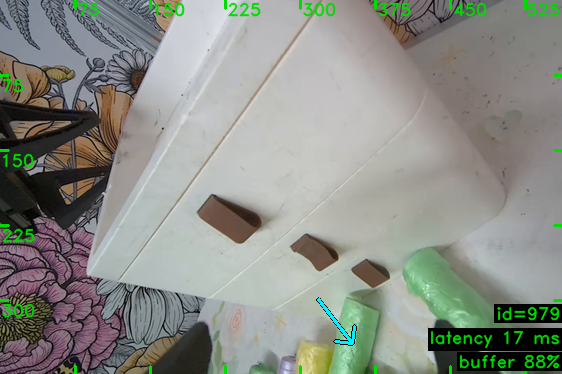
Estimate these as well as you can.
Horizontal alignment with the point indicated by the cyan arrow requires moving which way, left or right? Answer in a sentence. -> It's right for the point indicated by the cyan arrow.
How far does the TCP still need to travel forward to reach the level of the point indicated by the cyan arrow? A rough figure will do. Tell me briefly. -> About 0.11 m, forward only.
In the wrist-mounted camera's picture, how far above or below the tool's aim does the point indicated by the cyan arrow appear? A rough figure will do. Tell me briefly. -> Roughly 0.16 m down.
